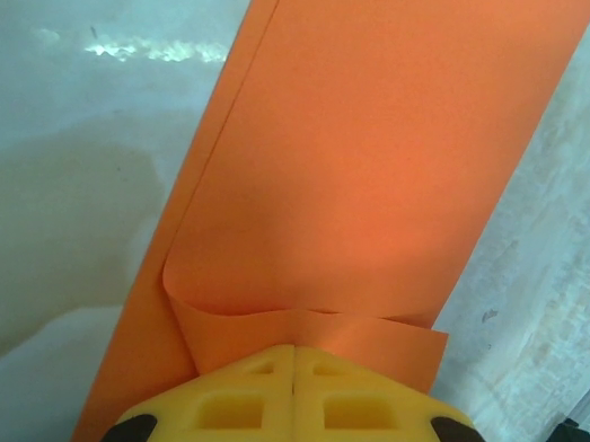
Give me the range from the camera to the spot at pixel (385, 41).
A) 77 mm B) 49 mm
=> A) 77 mm
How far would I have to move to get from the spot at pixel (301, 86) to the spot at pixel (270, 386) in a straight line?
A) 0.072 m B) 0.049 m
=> B) 0.049 m
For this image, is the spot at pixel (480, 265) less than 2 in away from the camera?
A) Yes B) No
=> B) No
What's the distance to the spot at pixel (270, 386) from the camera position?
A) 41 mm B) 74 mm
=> B) 74 mm
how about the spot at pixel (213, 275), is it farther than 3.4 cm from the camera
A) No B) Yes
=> B) Yes
